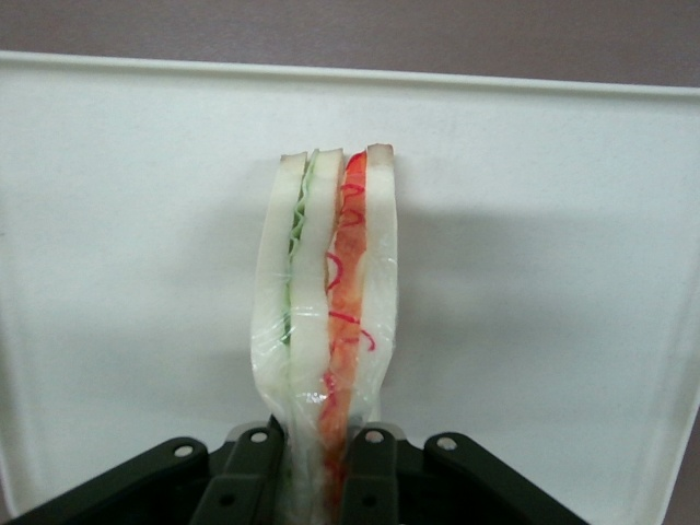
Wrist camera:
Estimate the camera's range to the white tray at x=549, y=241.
8.3 inches

